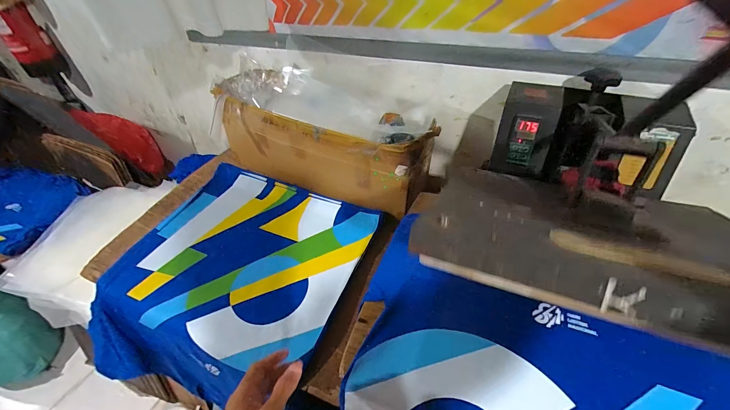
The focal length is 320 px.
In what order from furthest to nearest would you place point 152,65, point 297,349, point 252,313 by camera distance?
point 152,65
point 252,313
point 297,349

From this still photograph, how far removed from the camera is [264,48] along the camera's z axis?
0.957m

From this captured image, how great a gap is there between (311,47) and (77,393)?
1911 mm

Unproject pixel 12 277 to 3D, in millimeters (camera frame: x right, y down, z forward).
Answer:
(-1315, 272, 1176)

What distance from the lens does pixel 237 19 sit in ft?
2.712

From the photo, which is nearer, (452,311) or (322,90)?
(452,311)

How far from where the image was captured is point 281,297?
2.376 feet

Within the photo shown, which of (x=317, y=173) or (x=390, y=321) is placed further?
(x=317, y=173)

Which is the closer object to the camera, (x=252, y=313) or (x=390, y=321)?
(x=390, y=321)

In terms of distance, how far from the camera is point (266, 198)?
3.149 feet

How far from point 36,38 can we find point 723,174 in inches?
98.13

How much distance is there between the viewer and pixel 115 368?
2.693ft

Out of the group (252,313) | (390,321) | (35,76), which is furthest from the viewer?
(35,76)

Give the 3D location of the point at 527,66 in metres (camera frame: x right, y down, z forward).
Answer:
(0.363, -0.311, 0.707)

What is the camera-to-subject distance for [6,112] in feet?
5.623

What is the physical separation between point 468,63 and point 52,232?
1686mm

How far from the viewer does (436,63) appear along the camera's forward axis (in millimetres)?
802

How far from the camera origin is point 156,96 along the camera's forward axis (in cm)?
137.6

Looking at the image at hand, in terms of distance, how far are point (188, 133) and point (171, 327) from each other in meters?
1.087

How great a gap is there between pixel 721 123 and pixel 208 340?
3.717 feet

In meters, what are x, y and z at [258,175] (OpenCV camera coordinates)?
(-0.362, -0.101, 1.075)

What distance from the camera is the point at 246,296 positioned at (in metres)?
0.734

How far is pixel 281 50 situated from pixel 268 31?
6.7 cm
